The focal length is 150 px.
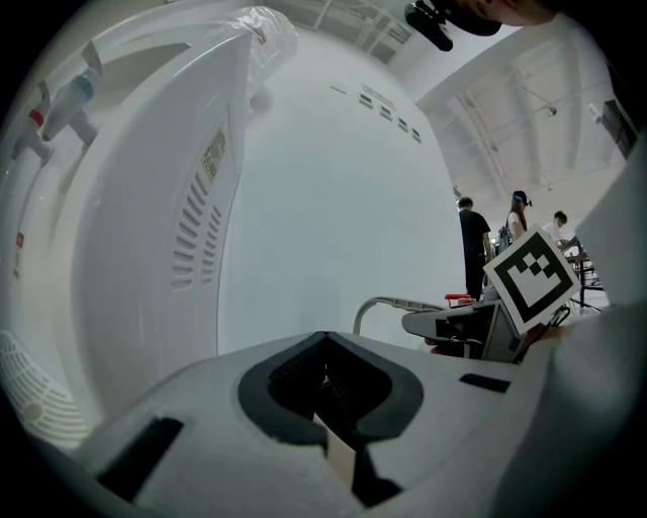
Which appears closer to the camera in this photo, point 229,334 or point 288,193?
point 229,334

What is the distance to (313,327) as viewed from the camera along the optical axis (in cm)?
34.5

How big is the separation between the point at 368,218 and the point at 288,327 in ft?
1.229

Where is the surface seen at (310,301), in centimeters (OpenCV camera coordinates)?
(-3.2, 10.2, 34.9)

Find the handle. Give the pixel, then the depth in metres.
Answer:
(392, 303), 0.214 metres

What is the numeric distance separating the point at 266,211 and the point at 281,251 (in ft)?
0.320

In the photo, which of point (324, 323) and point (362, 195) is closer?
point (324, 323)

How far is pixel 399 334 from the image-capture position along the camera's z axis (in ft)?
1.517

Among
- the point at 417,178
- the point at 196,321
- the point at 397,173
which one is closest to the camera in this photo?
the point at 196,321

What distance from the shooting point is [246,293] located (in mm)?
293

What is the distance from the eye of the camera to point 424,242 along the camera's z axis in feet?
1.865

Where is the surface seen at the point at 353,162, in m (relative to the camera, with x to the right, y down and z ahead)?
(0.096, -0.320, 0.455)

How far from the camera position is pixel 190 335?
14.4 cm

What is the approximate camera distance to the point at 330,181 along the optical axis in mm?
408

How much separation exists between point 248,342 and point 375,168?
25.73 inches

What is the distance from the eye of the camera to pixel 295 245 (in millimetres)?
349

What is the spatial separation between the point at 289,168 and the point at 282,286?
0.986ft

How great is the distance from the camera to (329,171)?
41.0cm
